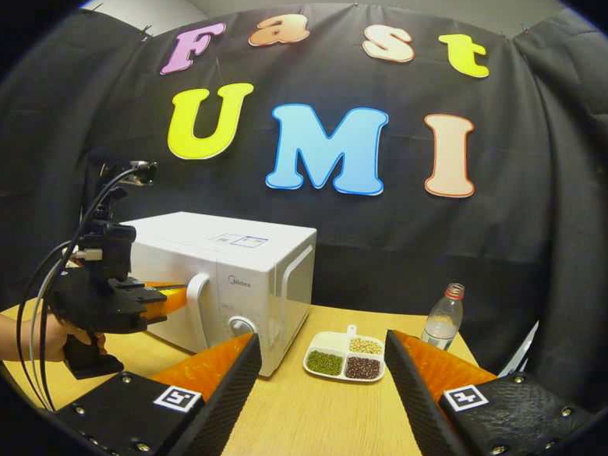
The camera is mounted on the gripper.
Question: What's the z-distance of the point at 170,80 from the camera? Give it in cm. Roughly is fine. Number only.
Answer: 75

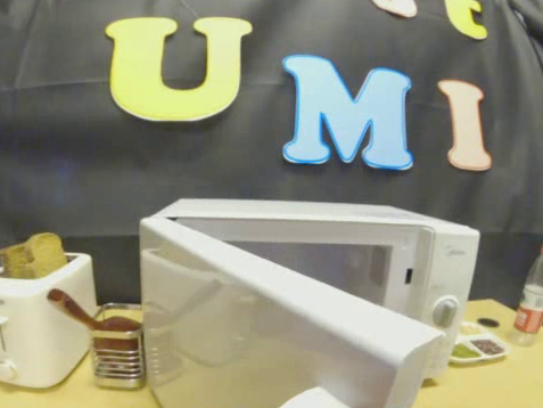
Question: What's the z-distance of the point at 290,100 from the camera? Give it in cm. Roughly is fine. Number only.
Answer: 89

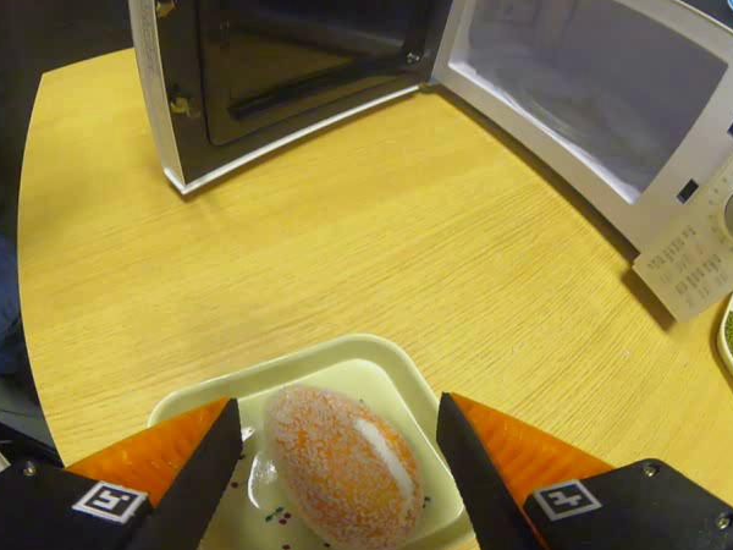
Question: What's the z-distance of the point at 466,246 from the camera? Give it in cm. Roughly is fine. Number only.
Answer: 27

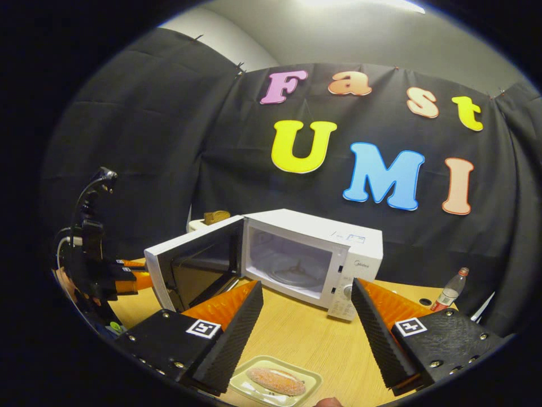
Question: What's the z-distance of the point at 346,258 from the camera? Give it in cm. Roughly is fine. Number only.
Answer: 35

